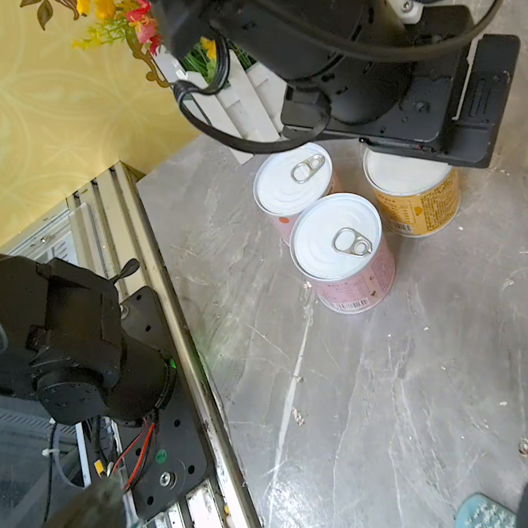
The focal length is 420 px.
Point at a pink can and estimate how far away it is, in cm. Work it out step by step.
Pixel: (343, 258)
Edge pixels: (323, 198), (360, 311)
Size in the image = sqrt((360 - 323)**2 + (311 - 198)**2) = 119 px
Physical size ~ 9.3 cm
Depth = focal length * physical size / size in the image = 420 * 9.3 / 119 = 32.8 cm
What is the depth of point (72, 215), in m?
0.549
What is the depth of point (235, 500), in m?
0.327
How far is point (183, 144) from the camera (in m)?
0.594
